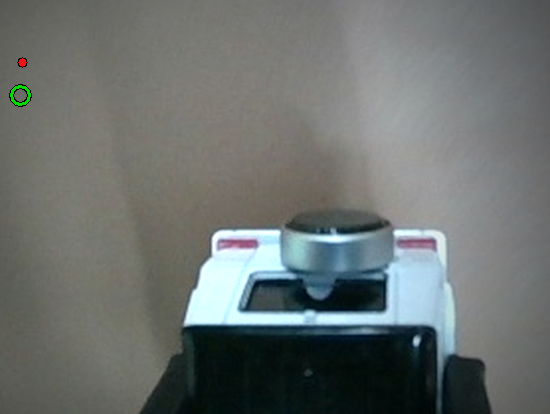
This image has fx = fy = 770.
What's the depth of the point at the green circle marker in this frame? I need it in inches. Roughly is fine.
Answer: roughly 9 inches
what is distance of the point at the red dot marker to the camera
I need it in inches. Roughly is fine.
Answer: roughly 9 inches
